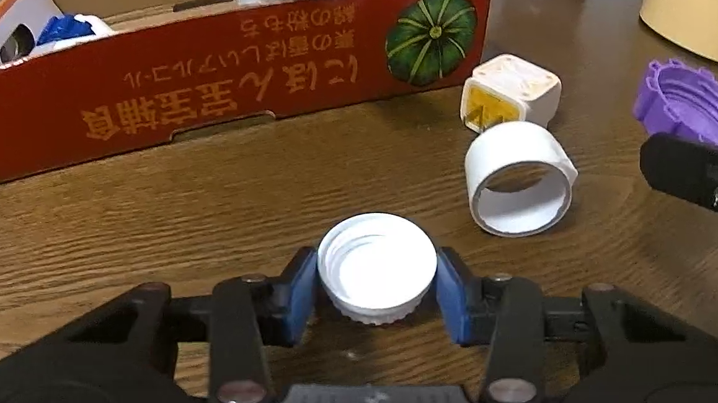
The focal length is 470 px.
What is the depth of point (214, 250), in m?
0.182
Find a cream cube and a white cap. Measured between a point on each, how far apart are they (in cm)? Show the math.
Cream cube: pixel (506, 90), depth ~ 22.7 cm
White cap: pixel (375, 260), depth ~ 15.5 cm
Offset across the image ~ 9.4 cm
Depth offset = 22.7 - 15.5 = 7.2 cm
Distance = sqrt(offset across the image**2 + depth offset**2) = sqrt(9.4**2 + 7.2**2) = 11.8 cm
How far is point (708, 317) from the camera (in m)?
0.152
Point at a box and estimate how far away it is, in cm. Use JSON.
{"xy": [189, 59], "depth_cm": 21.1}
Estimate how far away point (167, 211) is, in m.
0.198
